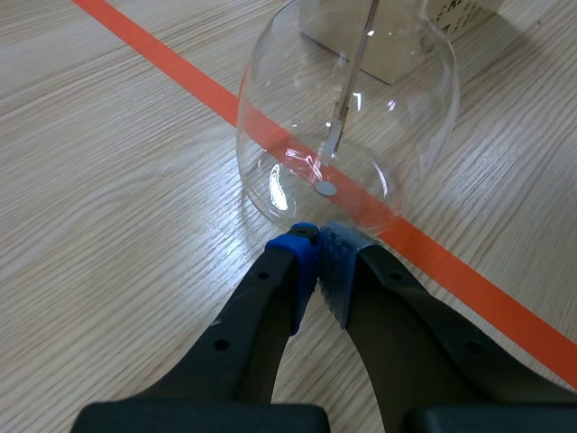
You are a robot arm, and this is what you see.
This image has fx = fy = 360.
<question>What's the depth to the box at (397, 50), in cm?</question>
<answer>Approximately 23.9 cm.</answer>
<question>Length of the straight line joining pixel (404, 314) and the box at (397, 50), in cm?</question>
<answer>Approximately 21.6 cm.</answer>
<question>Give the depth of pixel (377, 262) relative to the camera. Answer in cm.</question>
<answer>Approximately 9.7 cm.</answer>
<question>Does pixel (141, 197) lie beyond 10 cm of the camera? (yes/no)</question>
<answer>Yes.</answer>
